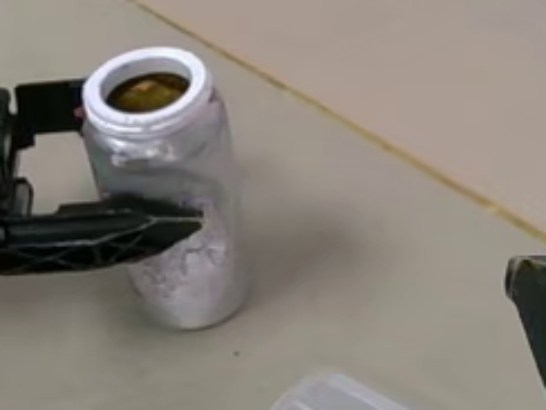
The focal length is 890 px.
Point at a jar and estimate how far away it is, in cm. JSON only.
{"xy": [157, 117], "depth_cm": 30.6}
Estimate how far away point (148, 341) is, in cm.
36.3
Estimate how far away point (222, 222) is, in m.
0.339
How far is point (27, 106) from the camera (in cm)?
37.1
